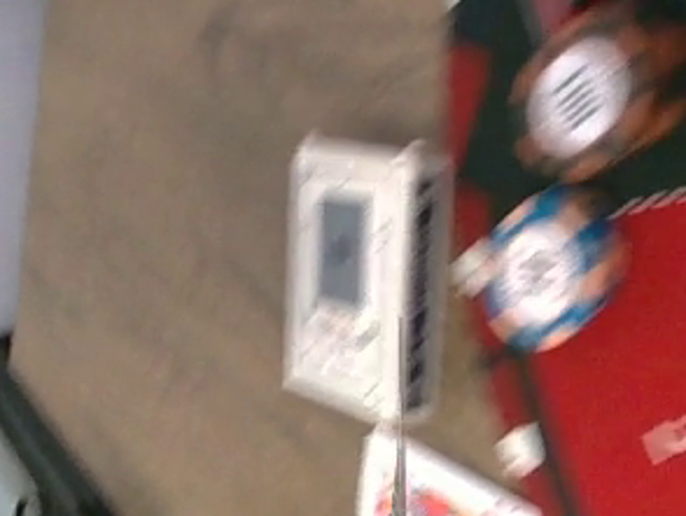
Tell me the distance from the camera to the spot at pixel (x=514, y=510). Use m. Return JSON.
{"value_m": 0.286}
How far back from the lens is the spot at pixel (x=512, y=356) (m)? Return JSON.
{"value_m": 0.284}
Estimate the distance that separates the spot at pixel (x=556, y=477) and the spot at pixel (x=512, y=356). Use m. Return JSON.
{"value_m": 0.039}
